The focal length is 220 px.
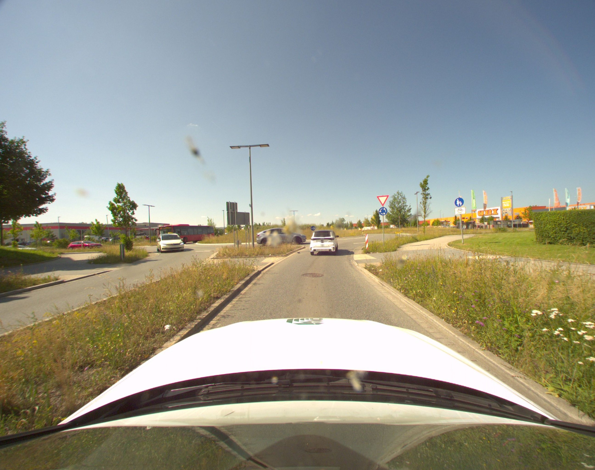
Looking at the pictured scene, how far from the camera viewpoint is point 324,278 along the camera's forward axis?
709 centimetres

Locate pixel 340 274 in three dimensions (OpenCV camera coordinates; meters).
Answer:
(1.33, 1.39, 7.63)

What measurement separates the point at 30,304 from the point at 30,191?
12.5 m

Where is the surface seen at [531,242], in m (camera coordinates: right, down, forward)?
(13.00, 0.47, 12.62)

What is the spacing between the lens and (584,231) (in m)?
9.65

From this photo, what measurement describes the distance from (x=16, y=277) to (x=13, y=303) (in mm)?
3928

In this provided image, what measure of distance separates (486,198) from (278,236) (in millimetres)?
56018

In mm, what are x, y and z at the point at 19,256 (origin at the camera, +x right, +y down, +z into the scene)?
(-17823, 1440, 14062)

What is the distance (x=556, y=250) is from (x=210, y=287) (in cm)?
1296

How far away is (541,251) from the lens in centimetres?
908

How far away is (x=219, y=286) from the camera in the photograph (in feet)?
17.5

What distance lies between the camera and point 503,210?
48.9 meters

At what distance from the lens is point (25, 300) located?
602 centimetres

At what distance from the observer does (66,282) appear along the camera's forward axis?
28.0 feet

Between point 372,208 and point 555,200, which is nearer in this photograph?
point 372,208

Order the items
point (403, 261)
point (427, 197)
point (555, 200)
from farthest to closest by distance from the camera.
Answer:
point (555, 200), point (427, 197), point (403, 261)

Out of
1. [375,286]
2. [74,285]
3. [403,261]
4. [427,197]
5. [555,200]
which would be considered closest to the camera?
[375,286]

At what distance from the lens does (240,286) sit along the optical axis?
6063mm

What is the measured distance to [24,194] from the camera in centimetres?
1305

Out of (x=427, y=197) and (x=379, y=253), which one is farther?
(x=427, y=197)

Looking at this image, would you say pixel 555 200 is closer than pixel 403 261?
No

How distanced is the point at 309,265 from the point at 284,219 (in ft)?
85.8

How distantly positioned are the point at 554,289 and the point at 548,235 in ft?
40.3
